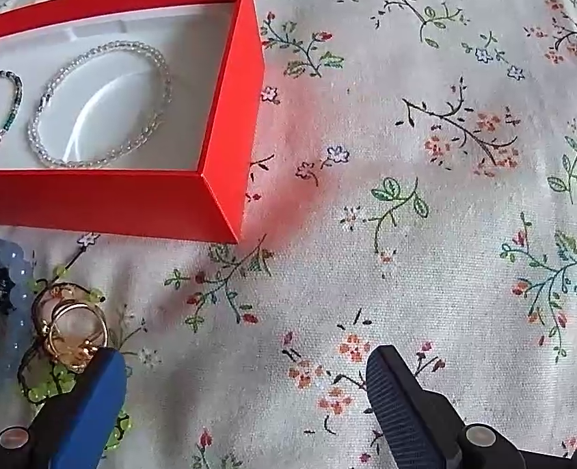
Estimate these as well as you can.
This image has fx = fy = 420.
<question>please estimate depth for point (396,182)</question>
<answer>Around 15.9 cm.</answer>
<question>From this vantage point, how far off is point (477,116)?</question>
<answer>Around 16.9 cm.</answer>
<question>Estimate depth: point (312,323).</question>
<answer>Around 14.4 cm.</answer>
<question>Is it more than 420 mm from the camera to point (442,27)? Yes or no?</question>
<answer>No.</answer>
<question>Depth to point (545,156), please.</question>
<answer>Around 15.7 cm.</answer>
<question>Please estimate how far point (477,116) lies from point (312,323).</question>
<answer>Around 11.5 cm.</answer>
